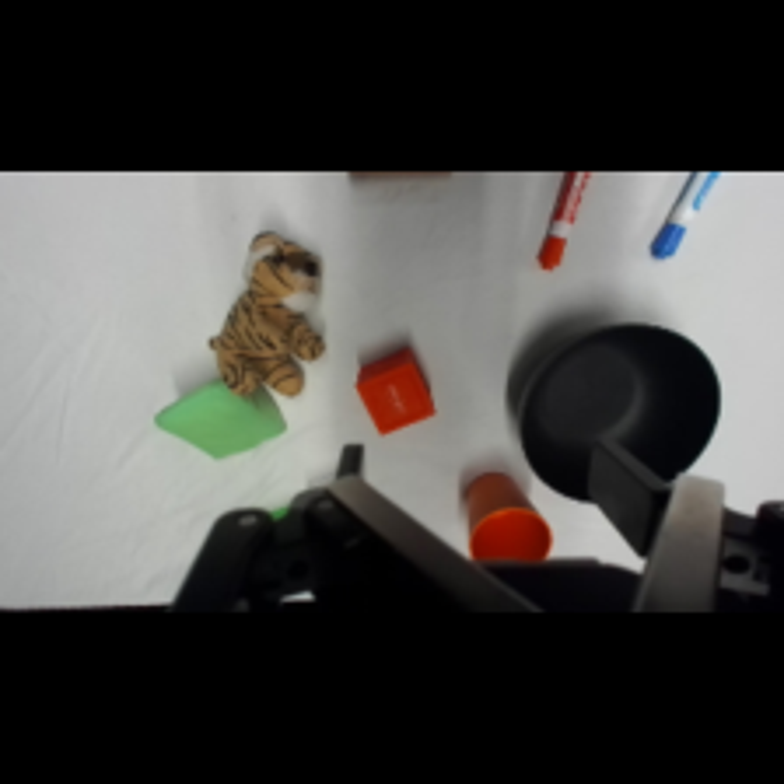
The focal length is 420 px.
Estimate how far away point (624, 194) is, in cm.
37.4
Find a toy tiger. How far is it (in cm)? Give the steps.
Position in the image: (260, 337)
Endpoints: (246, 394), (306, 252)
Size in pixels = sqrt((306 - 246)**2 + (394 - 252)**2) = 154 px
True size ~ 13.2 cm
Depth = focal length * true size / size in pixels = 420 * 13.2 / 154 = 36.0 cm
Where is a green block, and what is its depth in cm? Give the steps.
Position in the image: (218, 421)
Endpoints: (184, 439), (272, 395)
Size in pixels = sqrt((272 - 184)**2 + (439 - 395)**2) = 98 px
True size ~ 9.2 cm
Depth = focal length * true size / size in pixels = 420 * 9.2 / 98 = 39.4 cm
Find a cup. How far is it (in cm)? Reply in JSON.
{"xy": [505, 526], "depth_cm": 45.5}
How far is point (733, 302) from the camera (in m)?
0.405
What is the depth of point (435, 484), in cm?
47.5
